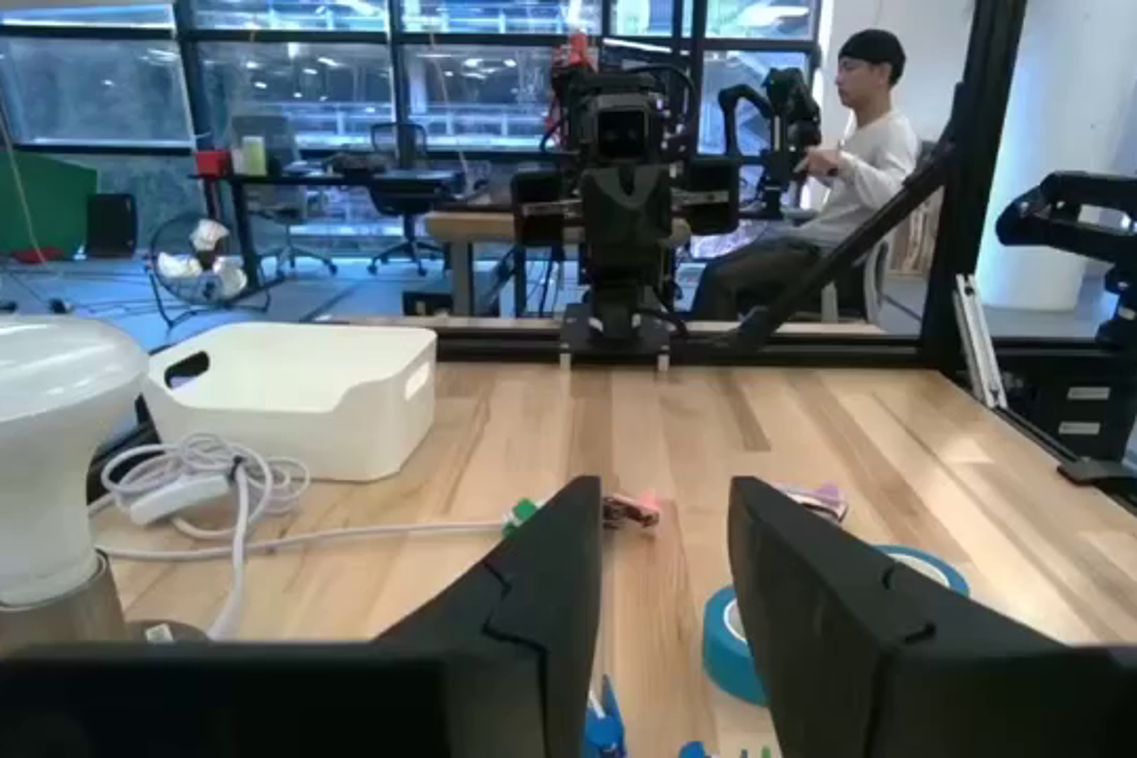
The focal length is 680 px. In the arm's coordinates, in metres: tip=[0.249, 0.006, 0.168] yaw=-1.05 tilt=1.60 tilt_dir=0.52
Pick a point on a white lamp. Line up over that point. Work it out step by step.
White lamp: at (34, 377)
Spot straight below the gripper: below the image
Gap right in the image: about -0.196 m
Gap up in the image: about 0.110 m
Image right, in the arm's axes = (cos(yaw), sin(yaw)) = (cos(-1.05), sin(-1.05)) = (0.498, -0.867)
Image up, in the arm's axes = (-sin(yaw), cos(yaw)) = (0.867, 0.498)
Move = gap right * image right + gap up * image up = -0.196 * (0.498, -0.867) + 0.110 * (0.867, 0.498) = (-0.002, 0.225) m
Goal = tip + move = (0.249, 0.006) + (-0.002, 0.225) = (0.247, 0.231) m
Length of the move = sqrt((-0.002)^2 + 0.225^2) = 0.225 m
Lined up before moving (within 0.02 m)? 0.225 >= 0.02, so no
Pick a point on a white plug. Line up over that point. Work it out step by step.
White plug: at (203, 487)
Spot straight below the gripper: below the image
Gap right in the image: about -0.270 m
Gap up in the image: about 0.295 m
Image right, in the arm's axes = (cos(yaw), sin(yaw)) = (cos(-1.05), sin(-1.05)) = (0.498, -0.867)
Image up, in the arm's axes = (-sin(yaw), cos(yaw)) = (0.867, 0.498)
Move = gap right * image right + gap up * image up = -0.270 * (0.498, -0.867) + 0.295 * (0.867, 0.498) = (0.121, 0.381) m
Goal = tip + move = (0.249, 0.006) + (0.121, 0.381) = (0.370, 0.387) m
Length of the move = sqrt(0.121^2 + 0.381^2) = 0.400 m
Lined up before moving (within 0.02 m)? 0.400 >= 0.02, so no
